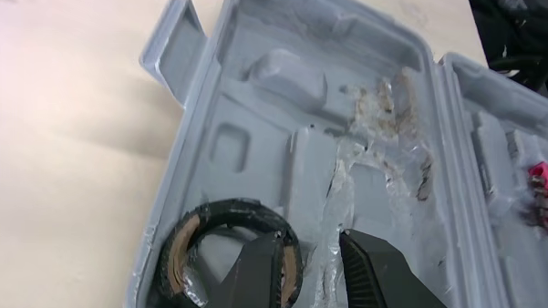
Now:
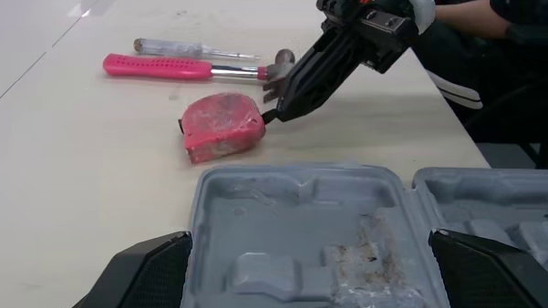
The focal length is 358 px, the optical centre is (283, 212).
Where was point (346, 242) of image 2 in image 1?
[366, 88]
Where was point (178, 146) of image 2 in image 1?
out of view
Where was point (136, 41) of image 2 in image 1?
out of view
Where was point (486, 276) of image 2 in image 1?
on the gripper
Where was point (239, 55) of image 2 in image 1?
out of view
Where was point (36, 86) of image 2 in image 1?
out of view
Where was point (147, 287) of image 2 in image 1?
on the gripper
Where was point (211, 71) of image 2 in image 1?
out of view
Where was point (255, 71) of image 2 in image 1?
out of view
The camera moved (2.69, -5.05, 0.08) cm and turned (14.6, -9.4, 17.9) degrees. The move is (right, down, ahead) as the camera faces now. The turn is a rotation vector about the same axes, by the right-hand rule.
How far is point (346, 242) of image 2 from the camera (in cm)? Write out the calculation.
In image 1: (366, 88)
Lens distortion: small
With the camera's turn undone = (366, 88) rotated by (-14.6, 9.4, -17.9) degrees = (394, 152)
Disparity in y = 152 − 242 = -90 px
Pixels from centre = 152 − 212 = -60 px
Depth = (focal length × move down − pixels from centre × move ahead) ÷ disparity = (358 × (-5.05) − (-60) × 0.08) ÷ (-90) = (-1807.9 − (-4.8)) ÷ (-90) = -1803.1 ÷ (-90) = 20.0 cm
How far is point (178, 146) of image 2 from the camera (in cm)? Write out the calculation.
In image 1: out of view, so can't triangulate
Estimated depth ≈ 25.3 cm
